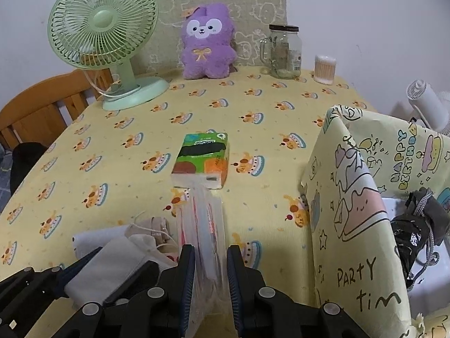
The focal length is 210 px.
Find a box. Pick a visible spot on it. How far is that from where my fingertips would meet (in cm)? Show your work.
Where the fingertips would meet: pixel (211, 257), depth: about 12.9 cm
Box: pixel (202, 159), depth: about 21.7 cm
Forward = object depth - fingertip depth = 21.7 - 12.9 = 8.8 cm
Right of the fingertips: about -0.8 cm
Down from the fingertips: about -7.7 cm
Total distance = sqrt(forward^2 + right^2 + down^2) = sqrt(8.8^2 + (-0.8)^2 + (-7.7)^2) = 11.7 cm
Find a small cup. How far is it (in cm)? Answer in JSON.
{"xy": [325, 65], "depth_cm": 38.4}
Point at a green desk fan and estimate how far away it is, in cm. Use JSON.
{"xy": [87, 40], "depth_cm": 25.1}
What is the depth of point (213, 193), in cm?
21.7
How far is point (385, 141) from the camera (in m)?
0.125
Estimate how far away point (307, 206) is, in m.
0.192
